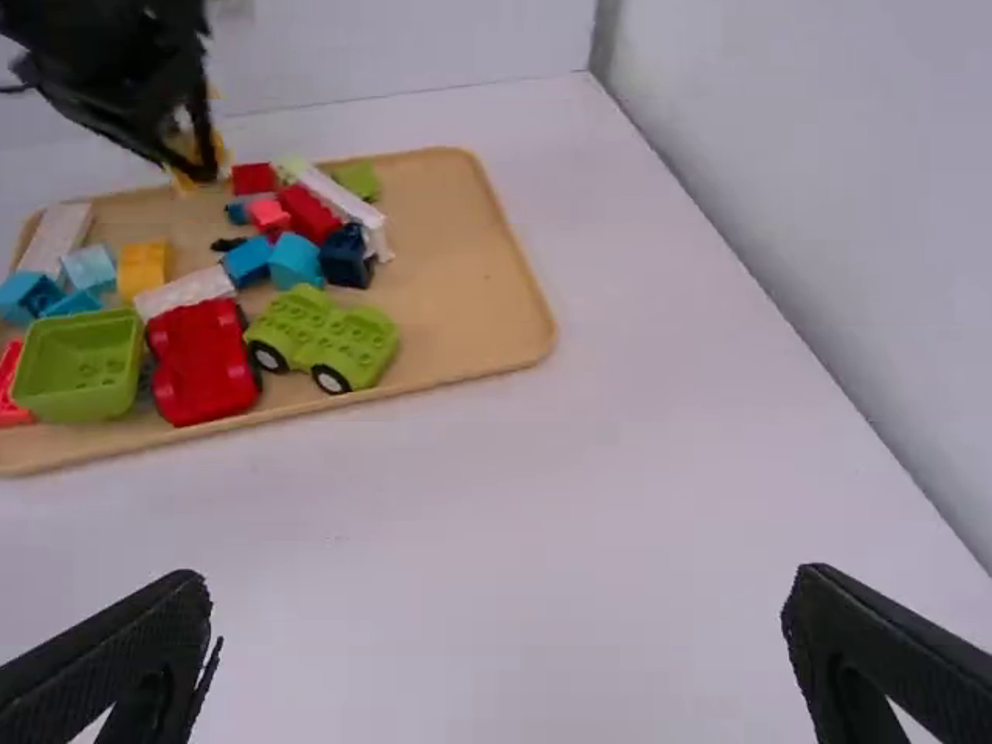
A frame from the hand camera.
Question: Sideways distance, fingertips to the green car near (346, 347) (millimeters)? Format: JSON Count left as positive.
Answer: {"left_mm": 101}

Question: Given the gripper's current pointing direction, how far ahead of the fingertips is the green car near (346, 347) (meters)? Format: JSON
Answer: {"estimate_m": 0.295}

